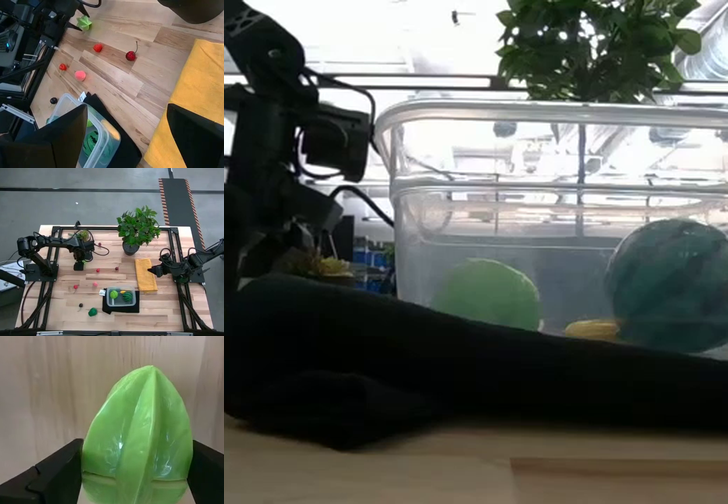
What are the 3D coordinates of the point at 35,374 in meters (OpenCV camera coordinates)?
(-0.039, -0.023, 0.112)

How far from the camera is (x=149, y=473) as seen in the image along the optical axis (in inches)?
3.47

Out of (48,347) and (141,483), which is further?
(48,347)

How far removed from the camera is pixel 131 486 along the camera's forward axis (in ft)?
0.287

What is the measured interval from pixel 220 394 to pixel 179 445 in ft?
0.172

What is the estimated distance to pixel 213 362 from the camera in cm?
11.3

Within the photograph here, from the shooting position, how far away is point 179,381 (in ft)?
0.384

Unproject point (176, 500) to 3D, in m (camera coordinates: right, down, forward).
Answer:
(0.029, 0.036, 0.099)

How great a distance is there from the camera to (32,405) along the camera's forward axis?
0.119 metres

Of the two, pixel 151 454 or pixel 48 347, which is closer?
pixel 151 454

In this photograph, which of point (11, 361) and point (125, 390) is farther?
point (11, 361)

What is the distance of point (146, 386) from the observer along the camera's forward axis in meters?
0.086

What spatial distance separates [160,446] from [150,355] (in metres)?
0.049

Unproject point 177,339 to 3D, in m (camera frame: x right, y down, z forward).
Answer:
(0.033, -0.041, 0.108)

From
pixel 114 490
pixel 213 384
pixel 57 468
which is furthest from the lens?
pixel 213 384

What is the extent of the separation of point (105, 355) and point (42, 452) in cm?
6.8

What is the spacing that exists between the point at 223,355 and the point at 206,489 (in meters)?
0.071

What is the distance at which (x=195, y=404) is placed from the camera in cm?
12.3

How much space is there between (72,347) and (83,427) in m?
0.044

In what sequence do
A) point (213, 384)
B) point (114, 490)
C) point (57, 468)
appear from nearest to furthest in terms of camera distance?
point (57, 468) → point (114, 490) → point (213, 384)

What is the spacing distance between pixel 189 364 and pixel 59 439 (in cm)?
8.3

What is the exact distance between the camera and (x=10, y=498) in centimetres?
4.5

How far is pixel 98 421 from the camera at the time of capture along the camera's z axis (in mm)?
90
